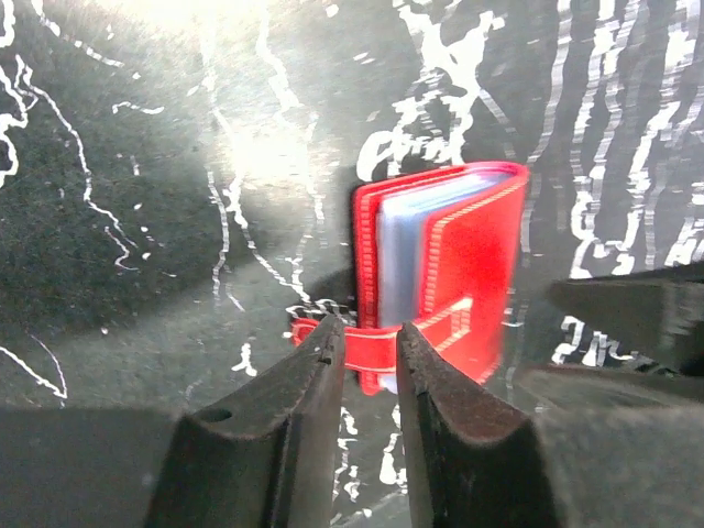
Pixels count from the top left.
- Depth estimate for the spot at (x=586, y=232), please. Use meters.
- approx. 0.280 m
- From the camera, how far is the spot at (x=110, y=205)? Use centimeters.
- approx. 14.8 cm
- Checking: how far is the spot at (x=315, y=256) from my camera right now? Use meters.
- approx. 0.192 m
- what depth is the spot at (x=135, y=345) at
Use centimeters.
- approx. 17.0 cm
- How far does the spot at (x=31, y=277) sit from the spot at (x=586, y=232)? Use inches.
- approx. 10.8 in
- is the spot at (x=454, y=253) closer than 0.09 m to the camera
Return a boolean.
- false
